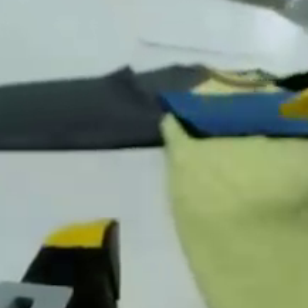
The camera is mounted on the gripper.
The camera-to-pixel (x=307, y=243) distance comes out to 22.1 centimeters.
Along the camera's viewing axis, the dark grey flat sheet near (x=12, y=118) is 28.2 centimeters out.
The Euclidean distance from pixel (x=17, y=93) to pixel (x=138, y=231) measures 21.2 centimeters.
